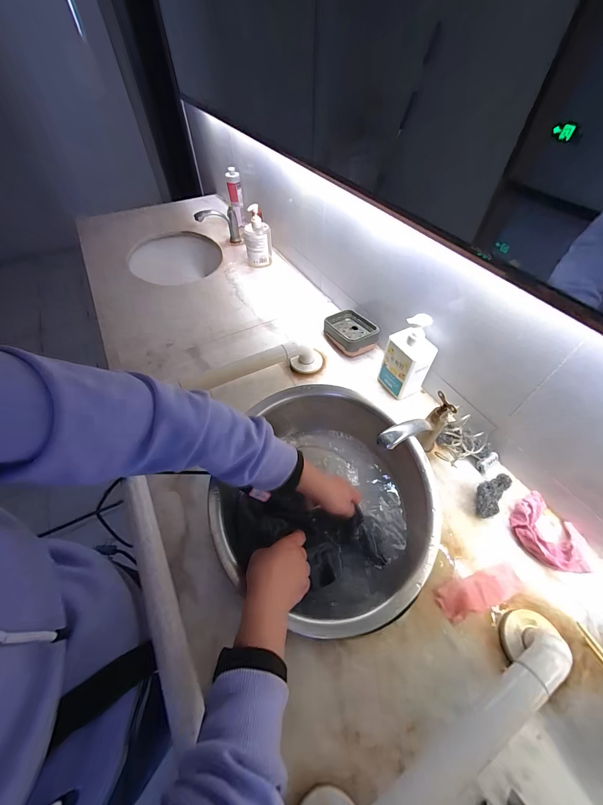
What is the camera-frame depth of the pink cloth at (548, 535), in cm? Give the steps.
Edge pixels: (514, 503), (589, 573)
True size across the view ≈ 15.8 cm
Size in pixels = sqrt((589 - 514)^2 + (573 - 503)^2) = 103 px
Focal length ≈ 300 px
Depth = focal length * true size / size in pixels = 300 * 15.8 / 103 = 46.0 cm
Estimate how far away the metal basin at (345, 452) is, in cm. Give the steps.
Edge pixels: (324, 384), (324, 640)
True size across the view ≈ 40.8 cm
Size in pixels = 640 - 384 = 256 px
Depth = focal length * true size / size in pixels = 300 * 40.8 / 256 = 47.8 cm
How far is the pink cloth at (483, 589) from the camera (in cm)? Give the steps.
Edge pixels: (437, 605), (518, 578)
True size across the view ≈ 12.0 cm
Size in pixels = sqrt((518 - 437)^2 + (605 - 578)^2) = 85 px
Depth = focal length * true size / size in pixels = 300 * 12.0 / 85 = 42.4 cm
